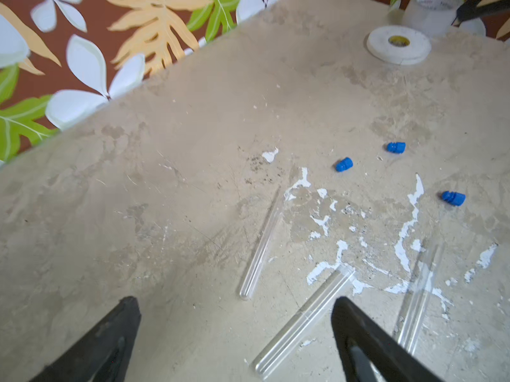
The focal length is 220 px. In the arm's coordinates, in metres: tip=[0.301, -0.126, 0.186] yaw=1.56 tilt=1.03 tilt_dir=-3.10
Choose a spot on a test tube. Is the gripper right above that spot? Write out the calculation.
Test tube: at (247, 291)
Spot straight below the gripper: (249, 323)
Offset right in the image ≈ -0.001 m
Offset up in the image ≈ 0.031 m
Image right, in the arm's axes = (cos(yaw), sin(yaw)) = (cos(1.56), sin(1.56)) = (0.011, 1.000)
Image up, in the arm's axes = (-sin(yaw), cos(yaw)) = (-1.000, 0.011)
Move = offset right × image right + offset up × image up = -0.001 × (0.011, 1.000) + 0.031 × (-1.000, 0.011) = (-0.031, -0.001) m
New position = tip + move = (0.301, -0.126) + (-0.031, -0.001) = (0.270, -0.127) m
Length of the move = √((-0.031)² + (-0.001)²) = 0.031 m
Lined up (within 0.02 m)? 0.031 ≥ 0.02, so no
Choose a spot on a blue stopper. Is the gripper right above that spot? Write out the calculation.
Blue stopper: at (455, 198)
Spot straight below the gripper: (249, 323)
Offset right in the image ≈ 0.278 m
Offset up in the image ≈ 0.132 m
Image right, in the arm's axes = (cos(yaw), sin(yaw)) = (cos(1.56), sin(1.56)) = (0.011, 1.000)
Image up, in the arm's axes = (-sin(yaw), cos(yaw)) = (-1.000, 0.011)
Move = offset right × image right + offset up × image up = 0.278 × (0.011, 1.000) + 0.132 × (-1.000, 0.011) = (-0.129, 0.279) m
New position = tip + move = (0.301, -0.126) + (-0.129, 0.279) = (0.172, 0.153) m
Length of the move = √((-0.129)² + 0.279²) = 0.307 m
Lined up (within 0.02 m)? 0.307 ≥ 0.02, so no
